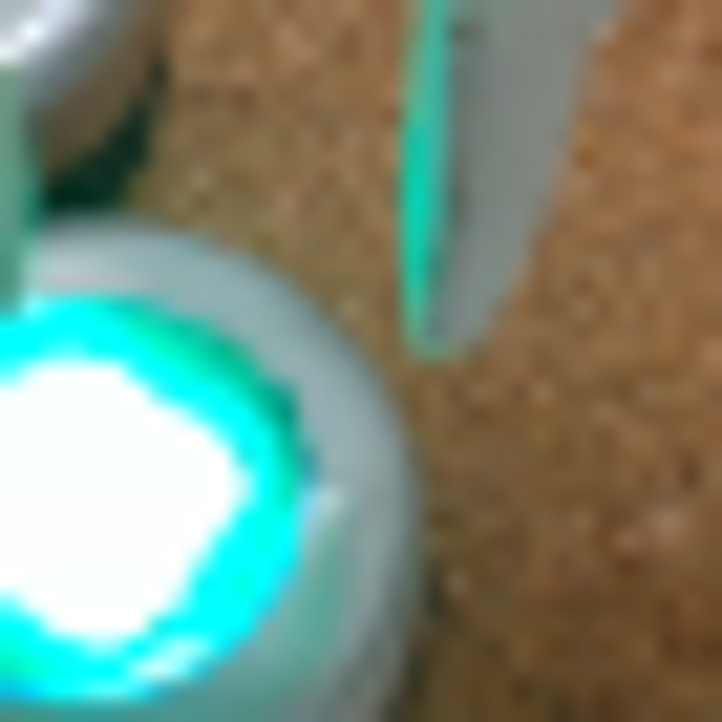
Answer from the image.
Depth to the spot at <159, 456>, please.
21.8 cm
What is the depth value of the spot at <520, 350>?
27.0 cm
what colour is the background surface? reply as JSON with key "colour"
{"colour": "brown"}
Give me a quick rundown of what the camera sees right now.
A round grey fitting with a brightly lit, overexposed centre fills the lower left. A grey tapered piece points down from the top, and part of another rounded, shiny object shows in the upper left corner. The background is a speckled brown surface, and the whole image is quite blurry.
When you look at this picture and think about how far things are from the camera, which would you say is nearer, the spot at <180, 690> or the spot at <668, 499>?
The spot at <180, 690>
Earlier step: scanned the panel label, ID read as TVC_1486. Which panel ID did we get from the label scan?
The label scan gave panel ID TVC_1486.
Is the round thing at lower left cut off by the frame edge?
Yes, it runs off the left side of the frame.
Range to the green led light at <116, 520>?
21.4 cm
